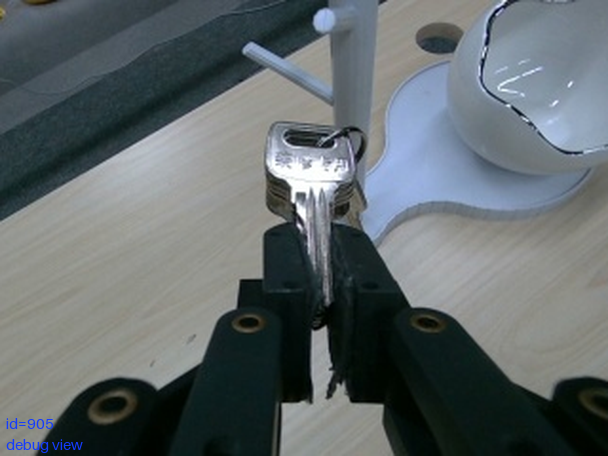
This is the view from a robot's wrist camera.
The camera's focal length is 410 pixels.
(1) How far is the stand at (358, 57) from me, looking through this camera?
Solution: 17.7 centimeters
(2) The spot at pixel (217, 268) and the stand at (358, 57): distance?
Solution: 21.0 centimeters
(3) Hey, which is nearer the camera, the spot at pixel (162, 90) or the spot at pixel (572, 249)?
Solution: The spot at pixel (572, 249)
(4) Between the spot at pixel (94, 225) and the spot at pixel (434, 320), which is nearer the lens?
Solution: The spot at pixel (434, 320)
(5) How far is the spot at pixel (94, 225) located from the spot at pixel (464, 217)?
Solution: 32.0 centimeters
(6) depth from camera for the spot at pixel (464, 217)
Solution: 33.8 centimeters
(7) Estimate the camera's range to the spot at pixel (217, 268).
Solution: 33.3 centimeters
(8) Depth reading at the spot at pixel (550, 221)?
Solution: 33.1 centimeters
